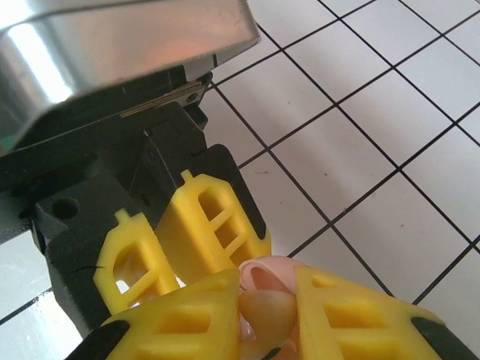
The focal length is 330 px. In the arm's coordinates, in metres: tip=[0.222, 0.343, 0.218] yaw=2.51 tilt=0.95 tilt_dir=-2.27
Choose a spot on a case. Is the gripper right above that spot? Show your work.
Case: at (258, 274)
Going straight down, the gripper lands at: (266, 285)
Offset right in the picture ≈ -0.002 m
Offset up in the picture ≈ 0.005 m
Picture right, in the arm's axes = (cos(yaw), sin(yaw)) = (cos(2.51), sin(2.51)) = (-0.807, 0.590)
Picture up, in the arm's axes = (-sin(yaw), cos(yaw)) = (-0.590, -0.807)
Move = offset right × picture right + offset up × picture up = -0.002 × (-0.807, 0.590) + 0.005 × (-0.590, -0.807) = (-0.001, -0.005) m
Target = tip + move = (0.222, 0.343) + (-0.001, -0.005) = (0.221, 0.338) m
Distance to move = √((-0.001)² + (-0.005)²) = 0.005 m
Lined up (within 0.02 m)? 0.005 < 0.02, so yes
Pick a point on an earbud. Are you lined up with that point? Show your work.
Earbud: at (266, 315)
Going straight down, the gripper lands at: (266, 285)
Offset right in the picture ≈ 0.000 m
Offset up in the picture ≈ -0.008 m
Picture right, in the arm's axes = (cos(yaw), sin(yaw)) = (cos(2.51), sin(2.51)) = (-0.807, 0.590)
Picture up, in the arm's axes = (-sin(yaw), cos(yaw)) = (-0.590, -0.807)
Move = offset right × picture right + offset up × picture up = 0.000 × (-0.807, 0.590) + (-0.008) × (-0.590, -0.807) = (0.005, 0.006) m
Target = tip + move = (0.222, 0.343) + (0.005, 0.006) = (0.227, 0.349) m
Distance to move = √(0.005² + 0.006²) = 0.008 m
Lined up (within 0.02 m)? 0.008 < 0.02, so yes
